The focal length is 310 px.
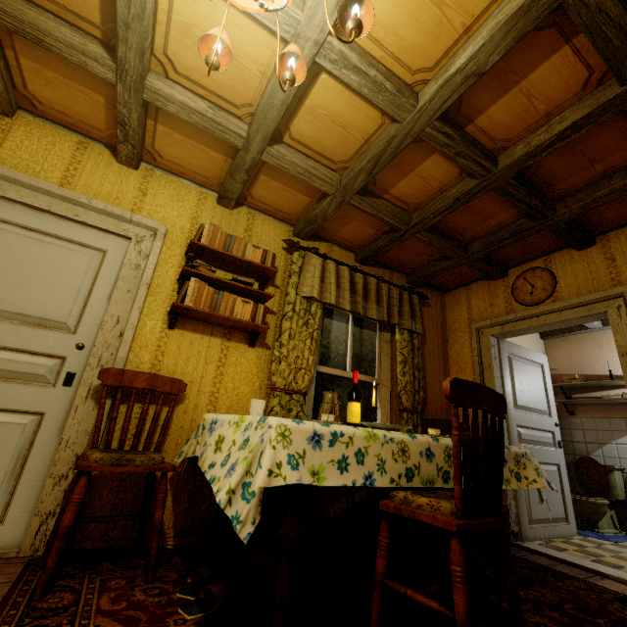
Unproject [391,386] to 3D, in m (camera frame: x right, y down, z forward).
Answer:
(0.89, 0.83, 3.56)

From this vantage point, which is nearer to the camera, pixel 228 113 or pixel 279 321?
pixel 228 113

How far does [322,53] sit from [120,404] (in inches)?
97.6

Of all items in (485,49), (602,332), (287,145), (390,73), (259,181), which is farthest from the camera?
(602,332)

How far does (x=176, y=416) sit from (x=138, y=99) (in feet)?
7.38

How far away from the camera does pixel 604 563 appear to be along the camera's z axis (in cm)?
277

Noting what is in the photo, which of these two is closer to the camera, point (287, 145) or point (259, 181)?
point (287, 145)

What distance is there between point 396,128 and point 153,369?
247cm

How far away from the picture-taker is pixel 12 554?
5.86 ft

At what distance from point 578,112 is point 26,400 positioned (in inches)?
155

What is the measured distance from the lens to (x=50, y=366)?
6.98 feet

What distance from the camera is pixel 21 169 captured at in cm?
229

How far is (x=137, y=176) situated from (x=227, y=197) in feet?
2.49

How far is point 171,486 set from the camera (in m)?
2.26

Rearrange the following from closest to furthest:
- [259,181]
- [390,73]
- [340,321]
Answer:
1. [390,73]
2. [259,181]
3. [340,321]

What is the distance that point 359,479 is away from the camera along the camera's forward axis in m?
1.41

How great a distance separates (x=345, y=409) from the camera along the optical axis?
324cm

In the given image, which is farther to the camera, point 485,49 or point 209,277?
point 209,277

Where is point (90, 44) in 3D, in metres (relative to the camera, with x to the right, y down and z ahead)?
(-1.34, -1.61, 1.88)

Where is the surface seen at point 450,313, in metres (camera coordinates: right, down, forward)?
(1.90, 0.01, 4.36)

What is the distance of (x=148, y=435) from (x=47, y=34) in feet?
8.16

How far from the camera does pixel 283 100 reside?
79.5 inches

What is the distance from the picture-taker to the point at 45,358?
214 cm
